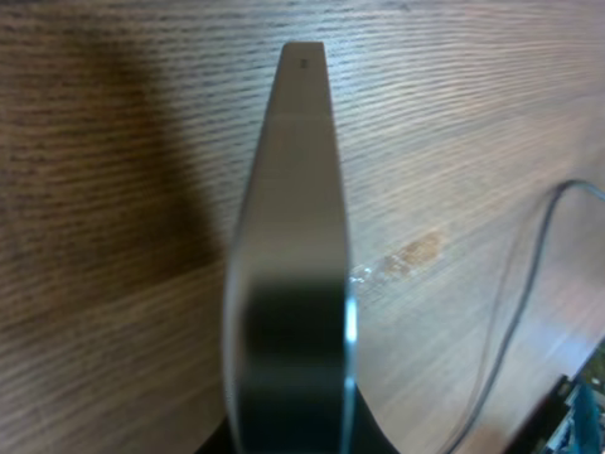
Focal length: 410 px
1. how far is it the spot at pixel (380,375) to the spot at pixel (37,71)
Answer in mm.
Going straight from the spot at pixel (380,375) to the spot at pixel (37,71) covers 176 millimeters.
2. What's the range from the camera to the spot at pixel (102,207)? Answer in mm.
The image puts the spot at pixel (102,207) at a depth of 87 millimeters.
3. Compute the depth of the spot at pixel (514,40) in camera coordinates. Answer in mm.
The distance between the lens and the spot at pixel (514,40) is 173 millimeters.
